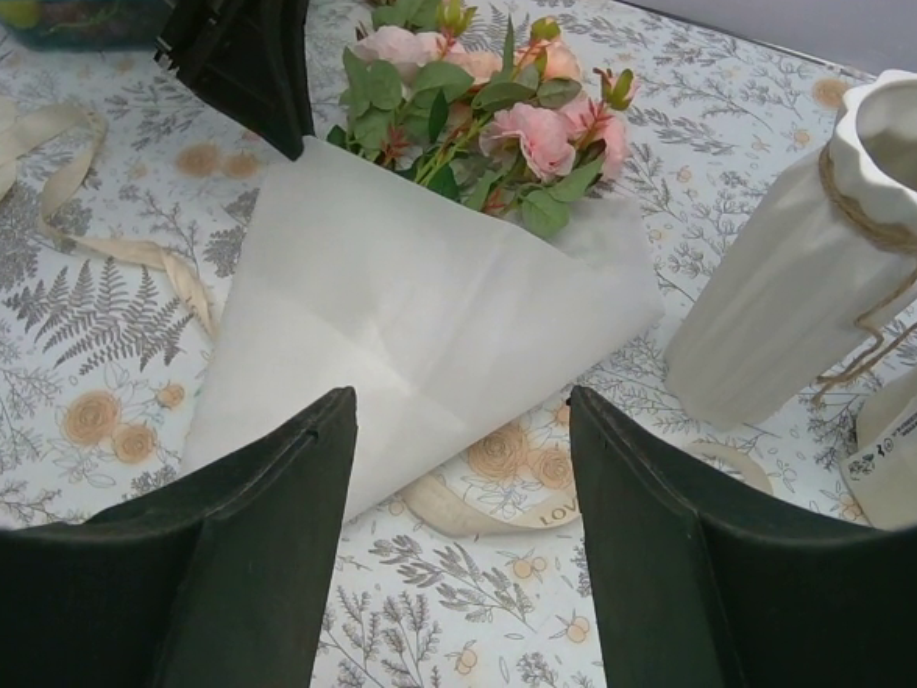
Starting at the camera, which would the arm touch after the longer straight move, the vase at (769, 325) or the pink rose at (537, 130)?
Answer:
The pink rose
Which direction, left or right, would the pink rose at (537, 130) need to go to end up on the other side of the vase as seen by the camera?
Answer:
Right
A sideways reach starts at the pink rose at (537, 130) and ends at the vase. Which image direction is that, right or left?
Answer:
Right
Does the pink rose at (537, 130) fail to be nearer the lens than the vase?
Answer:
Yes
